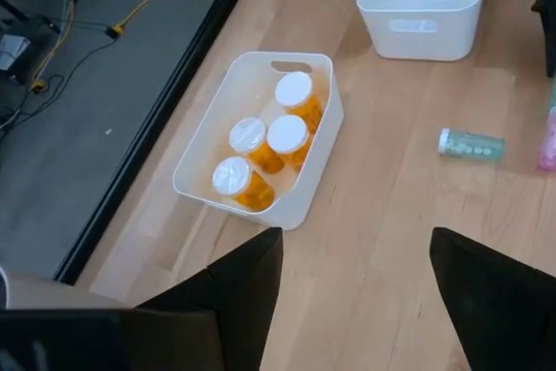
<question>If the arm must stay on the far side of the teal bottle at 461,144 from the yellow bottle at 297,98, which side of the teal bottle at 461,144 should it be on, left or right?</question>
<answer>right</answer>
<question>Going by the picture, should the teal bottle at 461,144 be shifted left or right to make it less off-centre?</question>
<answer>left</answer>
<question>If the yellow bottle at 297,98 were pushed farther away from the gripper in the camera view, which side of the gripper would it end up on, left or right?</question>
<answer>left</answer>
